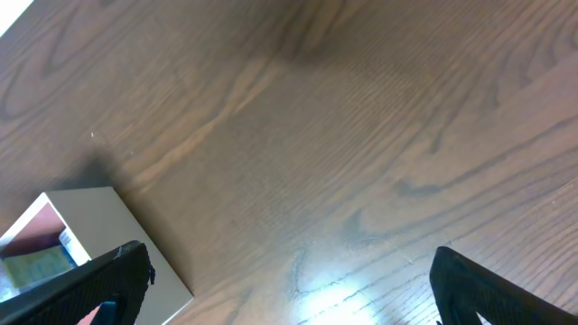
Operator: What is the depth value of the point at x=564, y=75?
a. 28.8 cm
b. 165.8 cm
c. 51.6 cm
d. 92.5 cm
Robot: a
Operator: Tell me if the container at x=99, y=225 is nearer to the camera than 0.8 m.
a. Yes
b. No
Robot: a
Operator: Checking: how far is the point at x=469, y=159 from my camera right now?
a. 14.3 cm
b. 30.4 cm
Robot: b
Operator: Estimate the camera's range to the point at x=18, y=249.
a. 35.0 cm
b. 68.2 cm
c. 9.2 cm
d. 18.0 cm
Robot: a
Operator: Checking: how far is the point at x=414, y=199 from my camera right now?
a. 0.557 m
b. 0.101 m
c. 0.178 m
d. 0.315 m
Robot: d
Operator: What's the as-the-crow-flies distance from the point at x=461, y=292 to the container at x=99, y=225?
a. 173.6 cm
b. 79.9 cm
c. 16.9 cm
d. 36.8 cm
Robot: d
